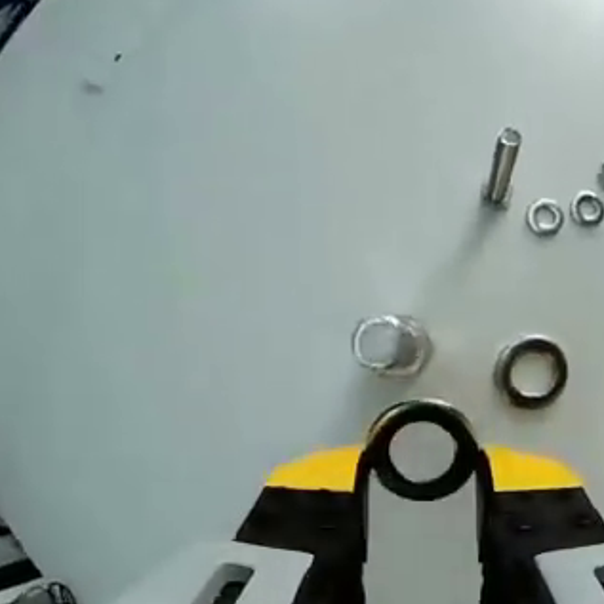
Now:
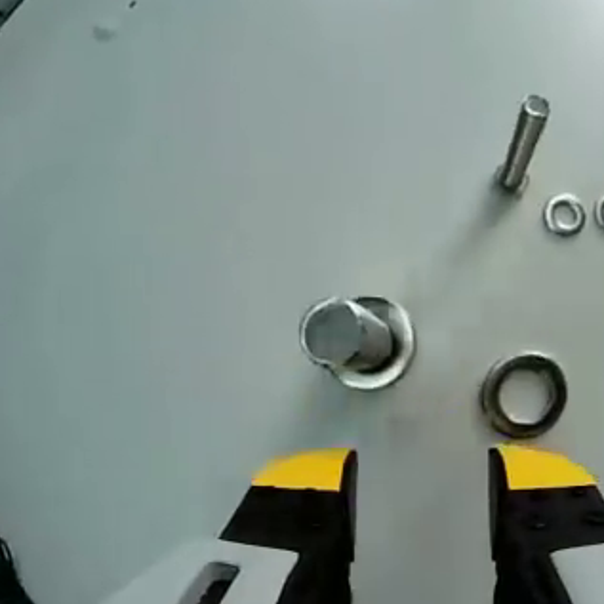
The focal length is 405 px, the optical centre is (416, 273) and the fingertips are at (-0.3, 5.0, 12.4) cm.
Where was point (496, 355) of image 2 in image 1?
[504, 340]
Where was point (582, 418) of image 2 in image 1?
[584, 390]
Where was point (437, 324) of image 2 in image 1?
[446, 325]
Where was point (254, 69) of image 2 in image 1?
[251, 113]
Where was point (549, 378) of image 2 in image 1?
[552, 357]
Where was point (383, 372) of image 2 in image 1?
[411, 364]
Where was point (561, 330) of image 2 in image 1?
[556, 314]
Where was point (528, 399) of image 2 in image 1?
[536, 375]
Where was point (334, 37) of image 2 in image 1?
[319, 73]
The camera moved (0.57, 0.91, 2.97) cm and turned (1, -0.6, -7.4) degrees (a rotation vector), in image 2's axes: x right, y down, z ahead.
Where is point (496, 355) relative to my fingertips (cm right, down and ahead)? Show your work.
Same point in image 1: (504, 340)
Lens distortion: small
Without the rotation = (504, 340) rotated by (-1, 0.6, 7.4) degrees = (499, 359)
Shift in y = 359 − 355 = 4 px, too small to triangulate
Estimated depth ≈ 16.2 cm
Right of the camera ≈ 3.3 cm
Down from the camera ≈ 3.4 cm
From the fingertips = (right, down, depth) − fingertips = (3.3, 3.4, 16.2) − (-0.3, 5.0, 12.4) = (3.6, -1.6, 3.8) cm
Would the fingertips close on that exact spot? no
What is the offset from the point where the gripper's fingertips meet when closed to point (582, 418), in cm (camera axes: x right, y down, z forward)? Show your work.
Same point in image 1: (584, 390)
Lens distortion: too large to triangulate
Estimated depth ≈ 15.3 cm
Right of the camera ≈ 7.0 cm
Down from the camera ≈ 6.1 cm
From the fingertips = (right, down, depth) − fingertips = (7.0, 6.1, 15.3) − (-0.3, 5.0, 12.4) = (7.3, 1.1, 2.9) cm
Would the fingertips close on that exact spot? no
